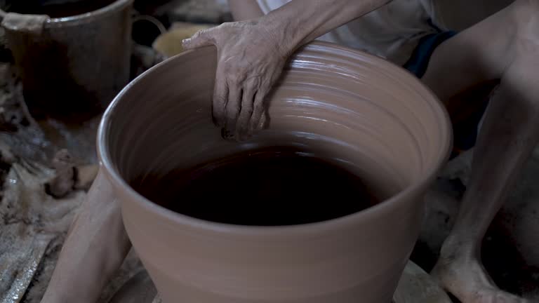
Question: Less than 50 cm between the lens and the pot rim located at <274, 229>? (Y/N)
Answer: N.

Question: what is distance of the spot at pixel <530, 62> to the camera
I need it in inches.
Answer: The camera is 64.1 in from the spot at pixel <530, 62>.

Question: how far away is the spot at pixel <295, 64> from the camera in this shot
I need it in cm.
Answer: I'd say 150.6 cm.

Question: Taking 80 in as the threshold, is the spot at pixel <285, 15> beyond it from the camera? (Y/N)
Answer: N.

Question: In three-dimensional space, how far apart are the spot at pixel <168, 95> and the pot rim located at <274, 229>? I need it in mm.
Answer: Approximately 400 mm.

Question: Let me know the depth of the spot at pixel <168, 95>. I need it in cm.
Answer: Roughly 144.7 cm.

